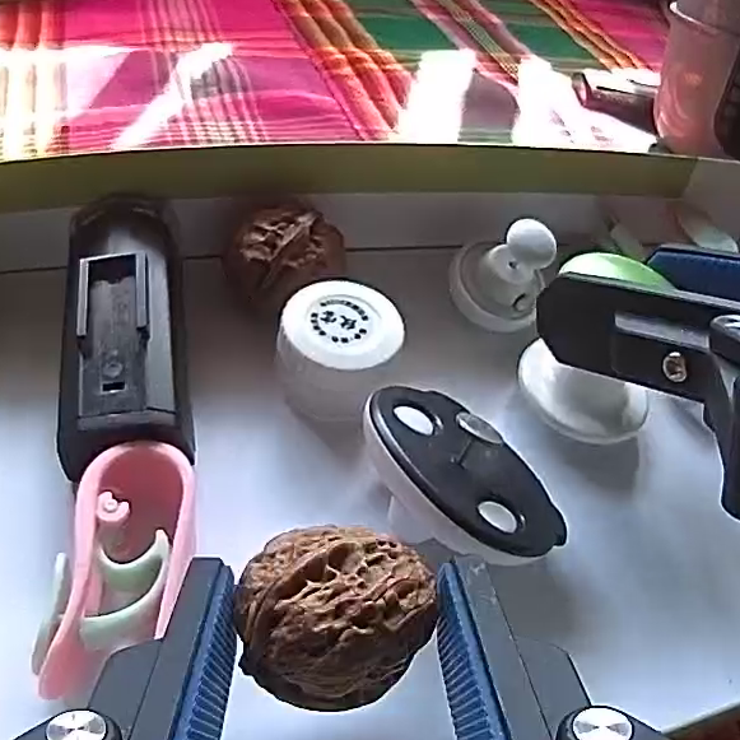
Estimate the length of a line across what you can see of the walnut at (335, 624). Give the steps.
True span: about 2.8 cm
Endpoints: (335, 526), (335, 710)
Apparent span = 710 - 526 = 184 px
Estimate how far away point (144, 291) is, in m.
0.16
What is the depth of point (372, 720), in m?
0.13
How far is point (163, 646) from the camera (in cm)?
9.5
